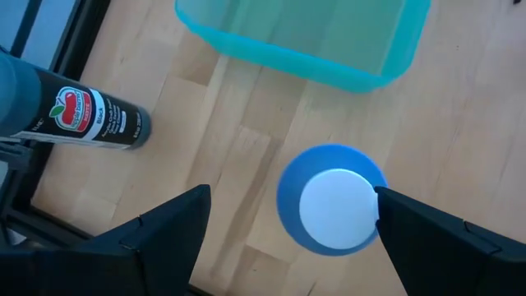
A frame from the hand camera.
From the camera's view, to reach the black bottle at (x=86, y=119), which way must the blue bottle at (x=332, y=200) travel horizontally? left
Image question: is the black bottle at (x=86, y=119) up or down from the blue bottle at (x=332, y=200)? up
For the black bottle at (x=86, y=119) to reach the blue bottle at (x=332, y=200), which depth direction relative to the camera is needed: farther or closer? closer
